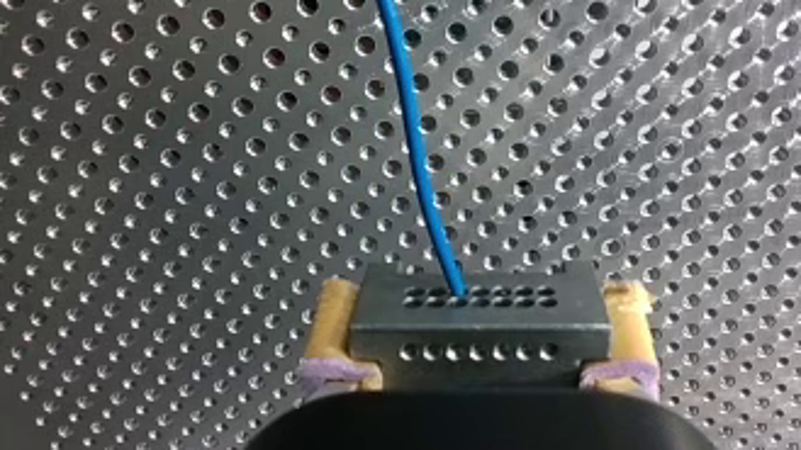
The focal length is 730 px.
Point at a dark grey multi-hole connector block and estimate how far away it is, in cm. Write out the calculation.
Location: (514, 334)
Endpoints: (351, 327), (609, 324)
Span in the image = sqrt((609 - 351)**2 + (327 - 324)**2) = 258 px
Physical span ~ 4.0 cm
Distance from the camera = focal length * physical span / span in the image = 730 * 4.0 / 258 = 11.3 cm
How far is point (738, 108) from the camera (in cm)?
33.3
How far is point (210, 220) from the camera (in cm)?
35.8
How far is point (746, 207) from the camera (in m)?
0.358
